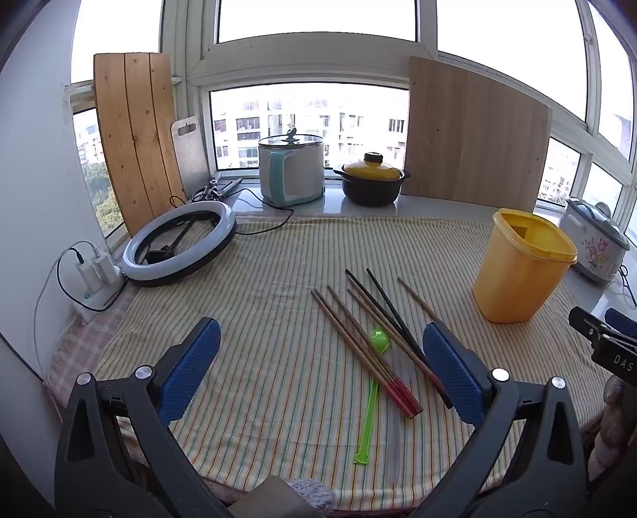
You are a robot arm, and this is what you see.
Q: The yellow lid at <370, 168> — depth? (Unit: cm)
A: 55.5 cm or so.
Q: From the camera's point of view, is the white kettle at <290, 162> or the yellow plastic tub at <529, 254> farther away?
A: I think the white kettle.
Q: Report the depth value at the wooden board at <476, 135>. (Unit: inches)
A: About 21.4 in.
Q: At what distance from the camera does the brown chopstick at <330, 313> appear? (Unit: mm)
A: The brown chopstick at <330, 313> sits about 314 mm away.
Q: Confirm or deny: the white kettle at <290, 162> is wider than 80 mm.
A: yes
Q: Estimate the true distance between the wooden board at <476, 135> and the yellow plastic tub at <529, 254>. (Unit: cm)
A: It comes to 52.6 cm.
